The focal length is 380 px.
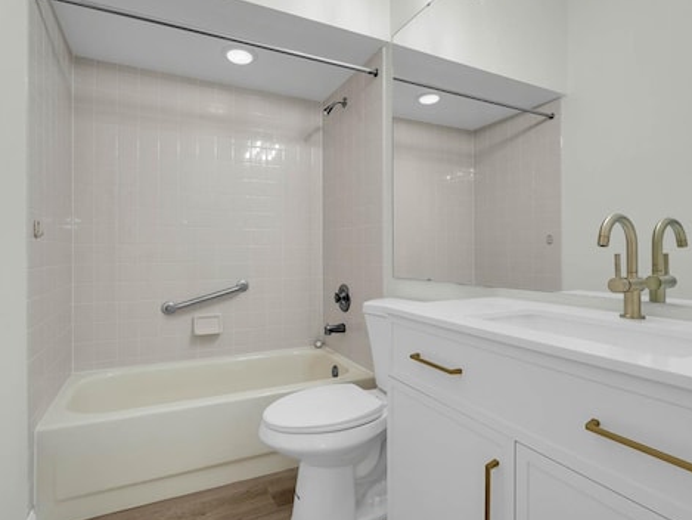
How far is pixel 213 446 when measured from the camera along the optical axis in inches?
66.2

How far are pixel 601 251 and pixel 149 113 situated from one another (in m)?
2.29

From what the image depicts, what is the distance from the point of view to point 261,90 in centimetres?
241

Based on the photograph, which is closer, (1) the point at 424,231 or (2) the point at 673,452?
(2) the point at 673,452

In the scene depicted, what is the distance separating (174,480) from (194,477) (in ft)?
0.25

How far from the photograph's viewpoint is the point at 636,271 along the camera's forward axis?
37.8 inches

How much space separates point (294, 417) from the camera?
55.2 inches

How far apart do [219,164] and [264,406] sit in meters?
1.43

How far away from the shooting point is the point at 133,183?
2134 mm

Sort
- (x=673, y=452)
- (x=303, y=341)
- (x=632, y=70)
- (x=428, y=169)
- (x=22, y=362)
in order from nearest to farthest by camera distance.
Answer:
(x=673, y=452), (x=632, y=70), (x=22, y=362), (x=428, y=169), (x=303, y=341)

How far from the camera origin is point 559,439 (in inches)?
27.3

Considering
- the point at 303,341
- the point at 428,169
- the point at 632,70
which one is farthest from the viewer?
the point at 303,341

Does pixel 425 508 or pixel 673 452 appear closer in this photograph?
pixel 673 452

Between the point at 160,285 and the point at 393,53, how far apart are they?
5.86 ft

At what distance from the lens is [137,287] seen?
85.1 inches

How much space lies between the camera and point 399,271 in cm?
189

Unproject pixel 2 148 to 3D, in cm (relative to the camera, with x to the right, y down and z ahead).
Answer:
(-102, -33, 111)

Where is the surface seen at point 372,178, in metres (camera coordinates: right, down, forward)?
(0.14, -0.43, 1.99)

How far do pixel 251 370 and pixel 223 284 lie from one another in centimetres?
55

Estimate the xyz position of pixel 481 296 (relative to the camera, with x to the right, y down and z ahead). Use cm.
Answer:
(53, 14, 150)

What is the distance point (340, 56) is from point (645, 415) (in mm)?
2000

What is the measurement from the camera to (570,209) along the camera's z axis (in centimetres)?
120

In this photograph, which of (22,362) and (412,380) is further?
(22,362)
